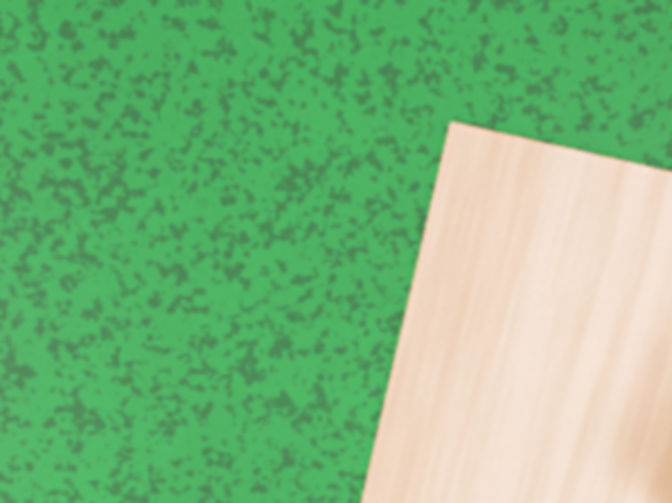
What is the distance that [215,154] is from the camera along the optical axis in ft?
1.28

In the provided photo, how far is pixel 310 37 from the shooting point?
0.38 m

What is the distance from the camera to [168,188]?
1.292 ft

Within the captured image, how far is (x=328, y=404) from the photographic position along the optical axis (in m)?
0.41

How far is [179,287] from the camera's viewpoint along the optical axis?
403mm

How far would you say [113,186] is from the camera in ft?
1.29

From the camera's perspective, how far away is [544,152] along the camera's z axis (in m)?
0.38
